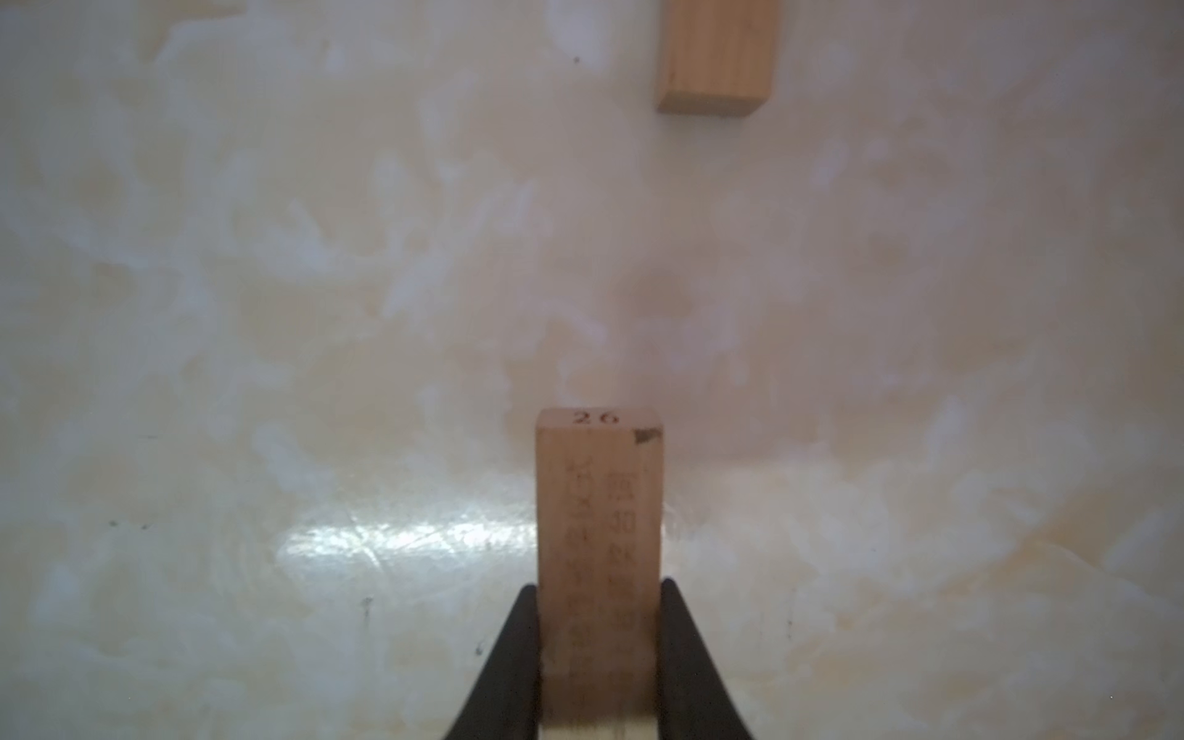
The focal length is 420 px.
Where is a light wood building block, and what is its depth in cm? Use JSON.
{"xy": [717, 60], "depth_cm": 9.3}
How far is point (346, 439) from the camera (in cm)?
12.2
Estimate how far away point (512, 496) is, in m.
0.128
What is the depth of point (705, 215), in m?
0.113
